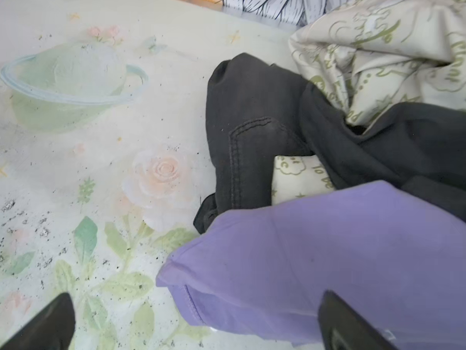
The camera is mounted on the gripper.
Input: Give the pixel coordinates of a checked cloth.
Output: I can't answer that: there isn't a checked cloth in the photo.
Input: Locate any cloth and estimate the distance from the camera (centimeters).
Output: (354, 265), 18 cm
